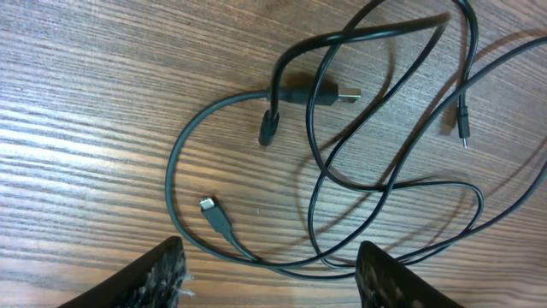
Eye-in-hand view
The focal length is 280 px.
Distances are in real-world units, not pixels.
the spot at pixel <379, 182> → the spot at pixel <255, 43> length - 13 centimetres
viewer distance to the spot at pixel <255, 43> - 14 centimetres
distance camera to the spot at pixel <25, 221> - 16 centimetres
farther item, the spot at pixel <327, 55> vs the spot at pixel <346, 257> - the spot at pixel <346, 257>
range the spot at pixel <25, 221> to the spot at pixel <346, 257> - 23 centimetres
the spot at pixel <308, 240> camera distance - 22 centimetres
